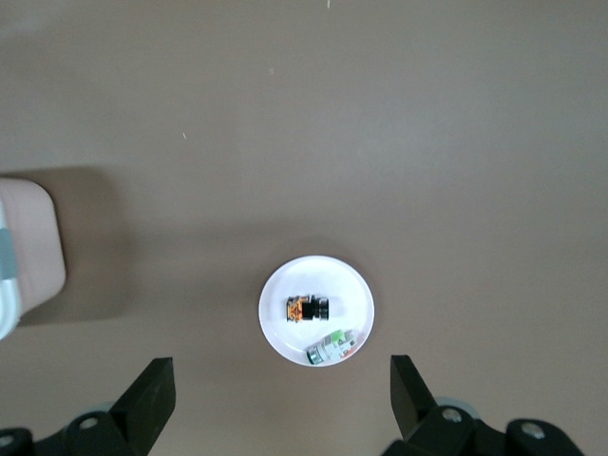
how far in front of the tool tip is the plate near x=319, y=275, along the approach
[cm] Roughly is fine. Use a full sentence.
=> Along the gripper's pointing direction, the plate near x=319, y=275 lies ahead of the fingertips by 43 cm.
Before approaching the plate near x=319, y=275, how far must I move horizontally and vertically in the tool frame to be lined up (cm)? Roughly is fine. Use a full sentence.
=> In the gripper frame, pointing the fingers straight at the plate near x=319, y=275 calls for a shift of 4 cm right and 7 cm down.
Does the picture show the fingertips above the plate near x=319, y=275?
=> No.
